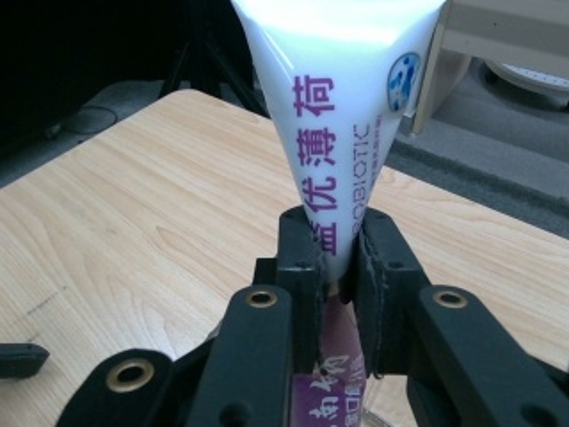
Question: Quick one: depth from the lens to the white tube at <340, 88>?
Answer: 6.7 centimetres

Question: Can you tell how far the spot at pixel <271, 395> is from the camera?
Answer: 5.0 centimetres

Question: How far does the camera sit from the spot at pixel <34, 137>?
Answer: 144.2 centimetres

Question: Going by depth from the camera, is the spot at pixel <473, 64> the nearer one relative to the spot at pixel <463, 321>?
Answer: no

